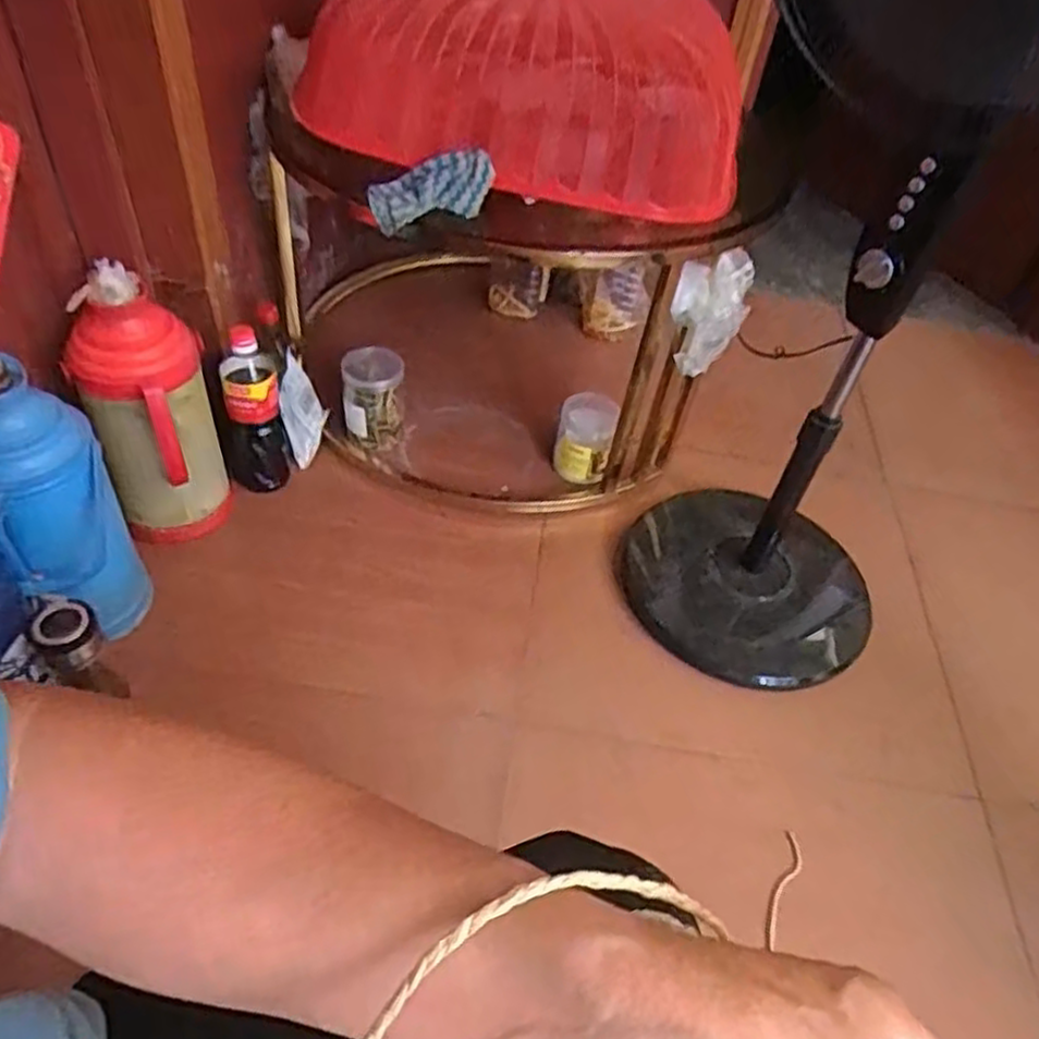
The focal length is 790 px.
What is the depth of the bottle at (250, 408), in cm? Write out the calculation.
Edges: (238, 324), (265, 493)
Real span ≈ 24.7 cm
Span in the image = √((265 − 238)² + (493 − 324)²) = 171 px
Distance = focal length × real span / span in the image = 790 × 24.7 / 171 = 114.1 cm
